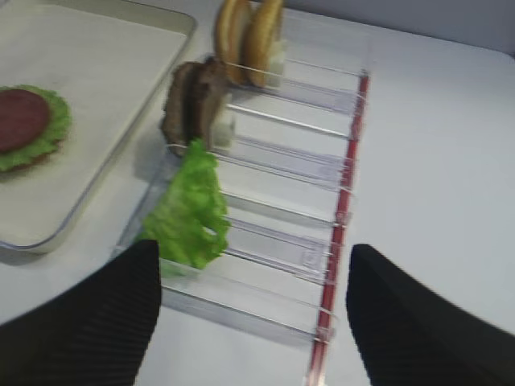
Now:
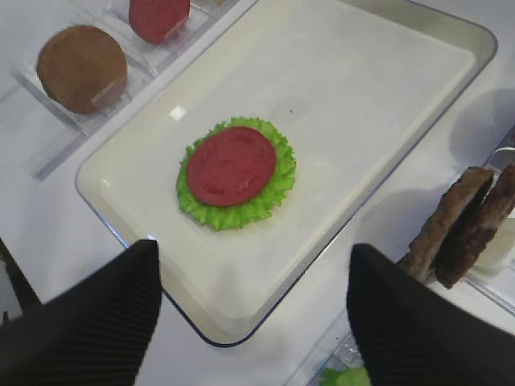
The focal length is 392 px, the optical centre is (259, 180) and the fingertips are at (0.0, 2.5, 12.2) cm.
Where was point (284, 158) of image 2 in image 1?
[57, 105]
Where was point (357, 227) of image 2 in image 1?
[136, 149]
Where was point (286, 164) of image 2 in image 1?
[59, 108]
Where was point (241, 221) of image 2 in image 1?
[29, 158]
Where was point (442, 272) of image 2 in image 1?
[191, 129]
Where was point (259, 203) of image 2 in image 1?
[42, 142]
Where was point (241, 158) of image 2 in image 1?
[13, 111]
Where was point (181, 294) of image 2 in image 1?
out of view
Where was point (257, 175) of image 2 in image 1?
[33, 122]
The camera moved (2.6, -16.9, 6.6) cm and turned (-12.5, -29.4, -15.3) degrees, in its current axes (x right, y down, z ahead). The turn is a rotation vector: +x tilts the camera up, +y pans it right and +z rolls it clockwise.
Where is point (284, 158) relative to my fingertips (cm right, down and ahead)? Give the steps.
In image 1: (57, 105)
Lens distortion: small
Without the rotation = (57, 105) rotated by (12.5, 29.4, 15.3) degrees = (303, -1)
Disparity in y = -1 - 158 = -159 px
Pixels from centre = -1 - 180 = -181 px
Depth = (focal length × move down - pixels from centre × move ahead) / disparity = (392 × (-16.9) - (-181) × 6.6) / (-159) = (-6624.8 - (-1194.6)) / (-159) = -5430.2 / (-159) = 34.2 cm
Right of the camera = (x - centre x) × depth / focal length = (284 - 259) × 34.2 / 392 = 2.2 cm
Down from the camera = (y - centre y) × depth / focal length = (158 - 180) × 34.2 / 392 = -1.9 cm
Offset = (right, down, depth) - fingertips = (2.2, -1.9, 34.2) - (0.0, 2.5, 12.2) = (2.2, -4.4, 22.0) cm
Between the fingers? no
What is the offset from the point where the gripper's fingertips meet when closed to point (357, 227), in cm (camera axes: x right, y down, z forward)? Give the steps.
In image 1: (136, 149)
Lens distortion: small
Without the rotation = (136, 149) rotated by (12.5, 29.4, 15.3) degrees = (365, 55)
Disparity in y = 55 - 227 = -172 px
Pixels from centre = 55 - 180 = -125 px
Depth = (focal length × move down - pixels from centre × move ahead) / disparity = (392 × (-16.9) - (-125) × 6.6) / (-172) = (-6624.8 - (-825)) / (-172) = -5799.8 / (-172) = 33.7 cm
Right of the camera = (x - centre x) × depth / focal length = (357 - 259) × 33.7 / 392 = 8.4 cm
Down from the camera = (y - centre y) × depth / focal length = (227 - 180) × 33.7 / 392 = 4.0 cm
Offset = (right, down, depth) - fingertips = (8.4, 4.0, 33.7) - (0.0, 2.5, 12.2) = (8.4, 1.5, 21.5) cm
Between the fingers? no
